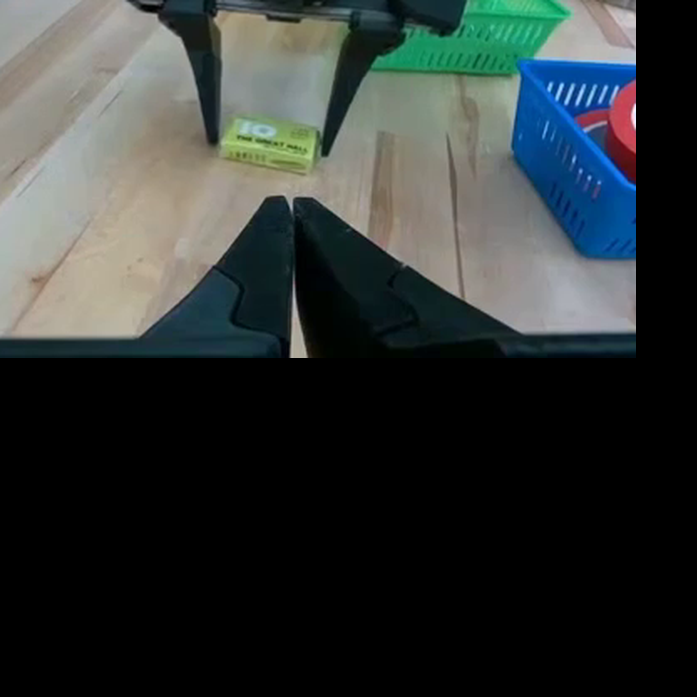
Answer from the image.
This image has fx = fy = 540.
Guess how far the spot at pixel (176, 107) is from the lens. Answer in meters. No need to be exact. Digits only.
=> 0.34
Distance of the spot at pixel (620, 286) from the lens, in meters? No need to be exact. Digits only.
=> 0.29
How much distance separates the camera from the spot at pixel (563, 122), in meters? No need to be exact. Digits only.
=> 0.29
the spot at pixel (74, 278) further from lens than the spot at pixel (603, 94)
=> no
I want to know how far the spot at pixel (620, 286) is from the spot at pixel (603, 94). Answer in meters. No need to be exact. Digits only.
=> 0.12
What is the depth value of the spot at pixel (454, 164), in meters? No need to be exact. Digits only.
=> 0.34
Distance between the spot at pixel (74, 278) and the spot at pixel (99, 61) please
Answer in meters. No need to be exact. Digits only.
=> 0.19
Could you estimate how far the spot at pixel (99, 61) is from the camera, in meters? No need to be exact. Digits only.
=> 0.36
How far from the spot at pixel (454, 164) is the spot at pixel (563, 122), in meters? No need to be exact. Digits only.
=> 0.07
